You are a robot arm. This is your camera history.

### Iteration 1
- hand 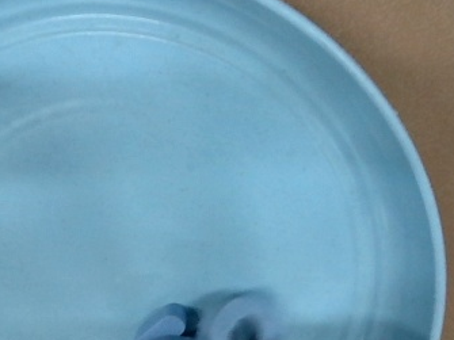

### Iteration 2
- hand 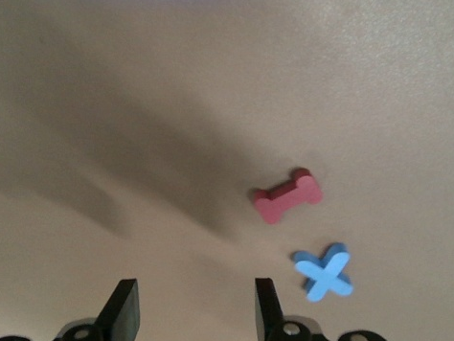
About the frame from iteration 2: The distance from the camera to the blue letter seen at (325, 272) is 0.203 m.
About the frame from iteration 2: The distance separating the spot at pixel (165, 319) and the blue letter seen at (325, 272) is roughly 0.104 m.
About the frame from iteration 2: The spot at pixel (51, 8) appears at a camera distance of 0.152 m.
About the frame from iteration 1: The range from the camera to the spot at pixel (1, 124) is 0.159 m.
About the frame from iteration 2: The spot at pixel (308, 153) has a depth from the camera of 0.178 m.
